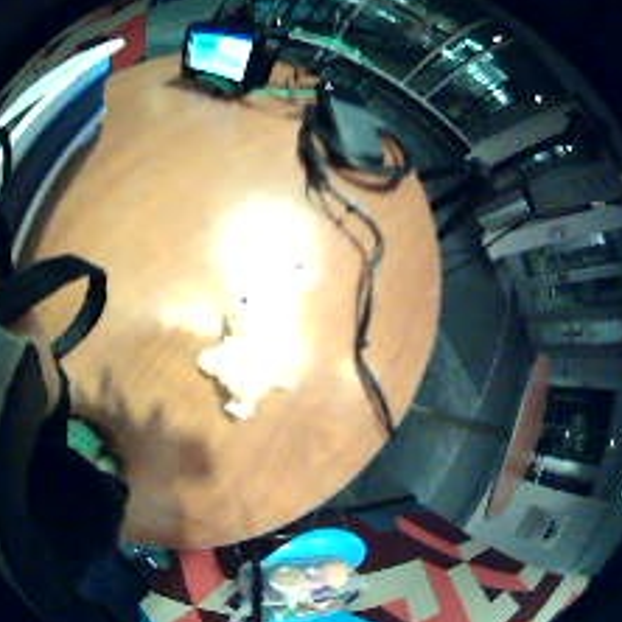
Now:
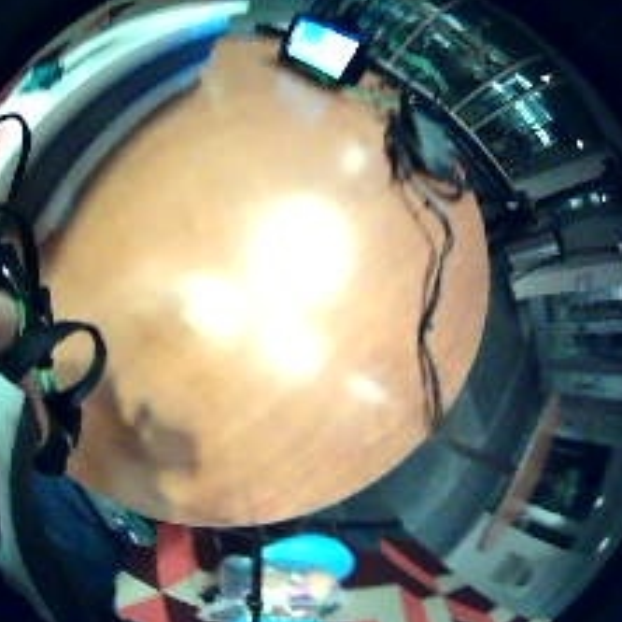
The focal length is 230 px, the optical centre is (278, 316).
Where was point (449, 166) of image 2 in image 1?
[378, 154]
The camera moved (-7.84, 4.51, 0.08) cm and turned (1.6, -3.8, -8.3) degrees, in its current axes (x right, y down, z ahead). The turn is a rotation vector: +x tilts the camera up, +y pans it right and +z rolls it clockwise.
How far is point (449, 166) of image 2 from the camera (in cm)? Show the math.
In image 1: (378, 154)
Lens distortion: too large to triangulate
Depth ≈ 22.1 cm
